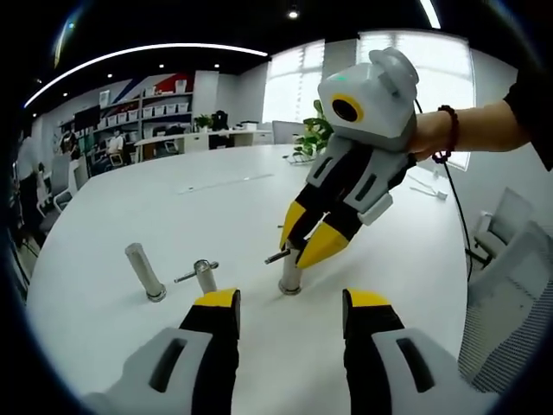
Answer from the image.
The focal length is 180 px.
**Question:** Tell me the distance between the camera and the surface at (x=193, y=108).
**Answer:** About 13.7 feet

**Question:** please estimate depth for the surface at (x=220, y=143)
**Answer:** About 11.8 feet

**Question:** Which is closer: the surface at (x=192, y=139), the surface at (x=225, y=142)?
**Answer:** The surface at (x=192, y=139)

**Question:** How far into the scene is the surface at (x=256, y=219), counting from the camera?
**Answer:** About 1.0 feet

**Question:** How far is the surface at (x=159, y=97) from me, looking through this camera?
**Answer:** About 11.1 feet

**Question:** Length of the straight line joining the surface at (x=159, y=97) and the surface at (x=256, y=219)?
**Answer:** About 18.3 feet

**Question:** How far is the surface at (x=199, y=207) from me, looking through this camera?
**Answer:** About 1.1 feet

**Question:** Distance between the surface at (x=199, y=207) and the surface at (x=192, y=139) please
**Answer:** About 9.0 feet

